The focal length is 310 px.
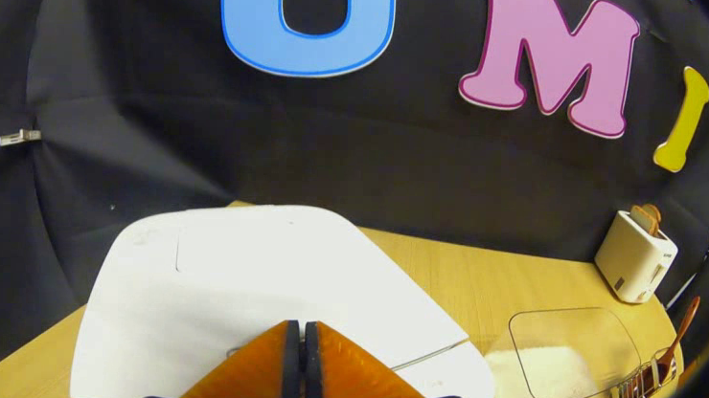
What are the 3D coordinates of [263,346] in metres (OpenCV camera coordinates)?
(-0.038, 0.076, 0.118)

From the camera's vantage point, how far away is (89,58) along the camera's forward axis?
41.6 centimetres

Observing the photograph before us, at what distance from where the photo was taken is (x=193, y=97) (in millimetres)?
488

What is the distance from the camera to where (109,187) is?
544 mm

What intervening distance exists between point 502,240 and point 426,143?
329 millimetres

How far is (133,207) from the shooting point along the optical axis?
1.946 feet

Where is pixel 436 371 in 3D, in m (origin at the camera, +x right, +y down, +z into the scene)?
(0.053, 0.114, 0.150)

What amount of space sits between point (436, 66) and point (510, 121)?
0.158 m

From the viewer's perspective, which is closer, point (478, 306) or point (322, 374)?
point (322, 374)

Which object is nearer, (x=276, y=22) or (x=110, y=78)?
(x=276, y=22)

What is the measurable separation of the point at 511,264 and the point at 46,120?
1.106 metres

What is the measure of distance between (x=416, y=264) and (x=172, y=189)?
56.7cm

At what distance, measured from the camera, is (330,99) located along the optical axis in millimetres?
471

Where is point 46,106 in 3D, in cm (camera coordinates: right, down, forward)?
(-65.2, -23.8, 38.0)

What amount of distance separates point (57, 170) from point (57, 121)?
0.430 feet

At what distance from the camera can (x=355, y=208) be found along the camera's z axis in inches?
24.00

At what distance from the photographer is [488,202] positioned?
564 mm

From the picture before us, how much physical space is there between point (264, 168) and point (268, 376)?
0.525 m

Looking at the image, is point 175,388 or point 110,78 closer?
point 175,388

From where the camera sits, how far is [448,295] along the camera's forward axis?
20.29 inches

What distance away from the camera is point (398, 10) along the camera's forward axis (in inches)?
14.87
